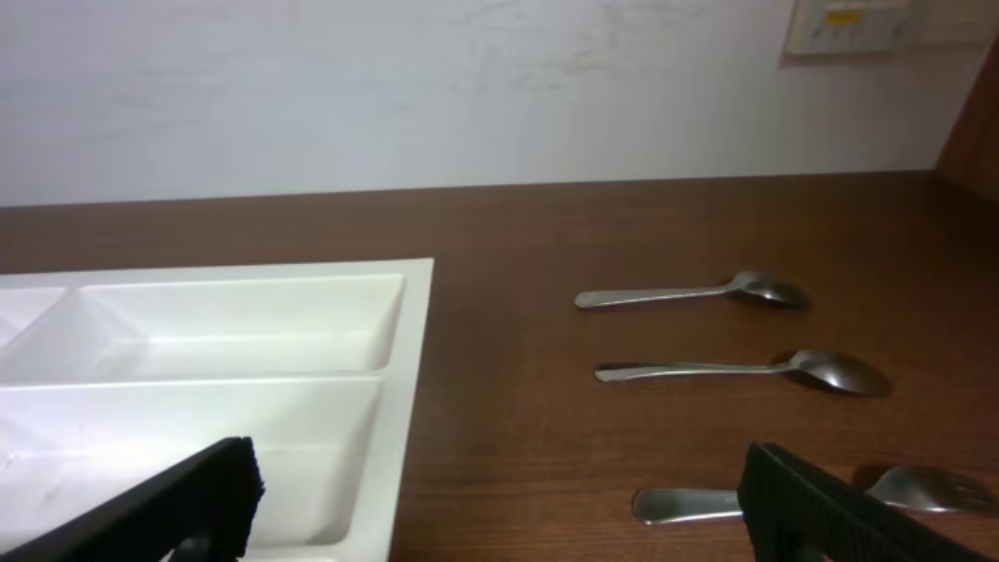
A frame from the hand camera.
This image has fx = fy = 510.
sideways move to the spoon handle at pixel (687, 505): right 10.0 cm
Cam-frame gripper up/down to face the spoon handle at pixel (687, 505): down
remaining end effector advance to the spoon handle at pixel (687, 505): 11.9 cm
